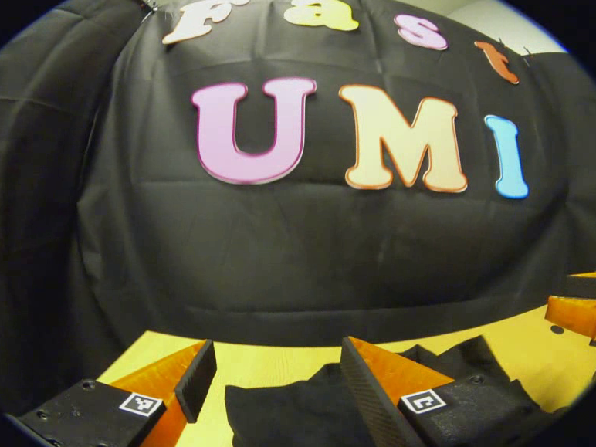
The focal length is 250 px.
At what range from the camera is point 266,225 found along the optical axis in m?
0.510

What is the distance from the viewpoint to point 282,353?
1.301 feet

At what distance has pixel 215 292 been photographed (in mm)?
531

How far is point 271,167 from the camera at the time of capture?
49.5 cm

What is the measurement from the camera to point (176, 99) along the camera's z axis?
495 mm

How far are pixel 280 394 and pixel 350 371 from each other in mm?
240

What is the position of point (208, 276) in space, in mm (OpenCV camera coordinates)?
(-208, 140, 528)

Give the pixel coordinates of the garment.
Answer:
(288, 434)

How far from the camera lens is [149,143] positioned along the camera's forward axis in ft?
1.657

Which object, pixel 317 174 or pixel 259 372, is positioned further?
pixel 317 174

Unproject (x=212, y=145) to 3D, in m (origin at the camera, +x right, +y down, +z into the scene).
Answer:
(-0.187, -0.201, 0.499)

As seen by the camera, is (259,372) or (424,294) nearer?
(259,372)

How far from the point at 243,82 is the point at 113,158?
41.0 centimetres

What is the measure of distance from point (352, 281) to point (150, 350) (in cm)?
43.9

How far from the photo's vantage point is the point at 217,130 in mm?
495

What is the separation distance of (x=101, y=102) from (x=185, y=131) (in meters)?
0.365

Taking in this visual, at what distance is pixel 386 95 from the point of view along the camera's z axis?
483mm

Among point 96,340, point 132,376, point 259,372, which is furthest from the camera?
point 96,340
